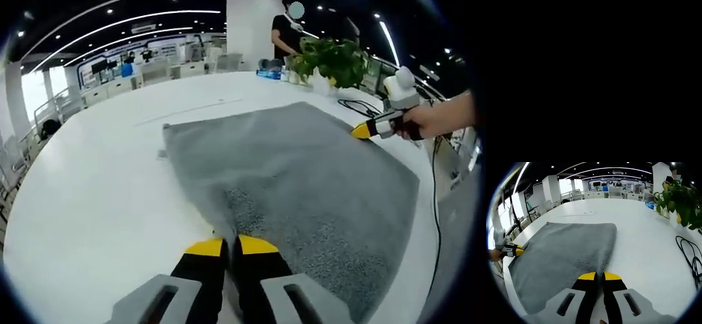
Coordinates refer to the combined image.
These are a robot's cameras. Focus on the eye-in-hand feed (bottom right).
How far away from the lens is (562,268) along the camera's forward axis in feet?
0.432

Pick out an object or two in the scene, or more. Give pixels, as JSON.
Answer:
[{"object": "black cable", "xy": [688, 254]}]

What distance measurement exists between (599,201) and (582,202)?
0.182m

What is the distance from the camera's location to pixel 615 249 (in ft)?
0.545

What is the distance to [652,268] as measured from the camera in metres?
0.113

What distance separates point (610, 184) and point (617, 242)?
3.513 meters

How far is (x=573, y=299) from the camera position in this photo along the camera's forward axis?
48 mm

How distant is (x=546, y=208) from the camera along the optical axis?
8.199ft

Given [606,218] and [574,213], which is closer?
[606,218]

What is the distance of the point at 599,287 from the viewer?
0.334 ft

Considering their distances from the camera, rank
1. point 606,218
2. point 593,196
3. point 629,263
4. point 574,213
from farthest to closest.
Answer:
1. point 593,196
2. point 574,213
3. point 606,218
4. point 629,263

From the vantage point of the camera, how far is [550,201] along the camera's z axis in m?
2.440

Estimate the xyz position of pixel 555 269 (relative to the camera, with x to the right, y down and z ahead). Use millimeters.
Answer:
(-95, 65, 131)

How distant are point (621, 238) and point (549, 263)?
8.03 inches

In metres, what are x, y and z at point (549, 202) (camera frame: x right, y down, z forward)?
(-2.301, -1.801, 2.439)

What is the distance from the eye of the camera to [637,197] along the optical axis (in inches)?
71.34

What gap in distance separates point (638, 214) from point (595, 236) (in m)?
0.289

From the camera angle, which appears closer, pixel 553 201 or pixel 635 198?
pixel 635 198
